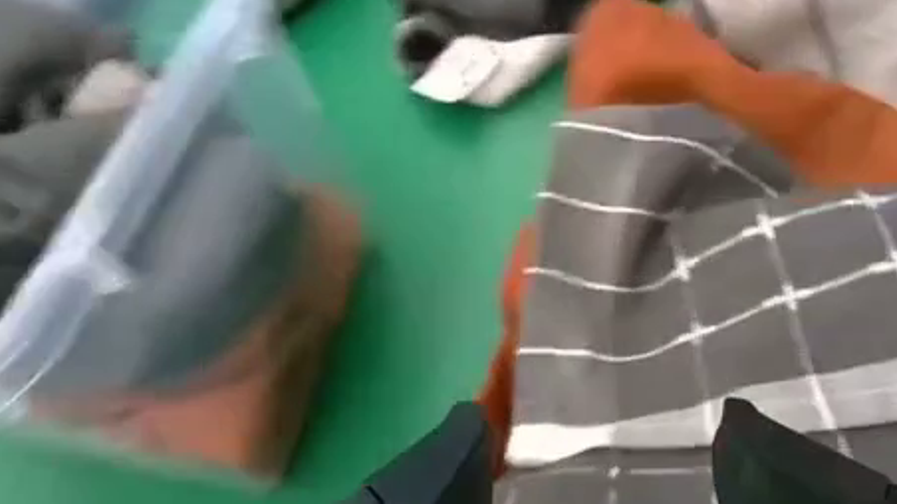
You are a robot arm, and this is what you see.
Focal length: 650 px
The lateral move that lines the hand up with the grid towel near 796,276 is 0.075m right.
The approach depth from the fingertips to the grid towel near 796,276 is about 0.112m.
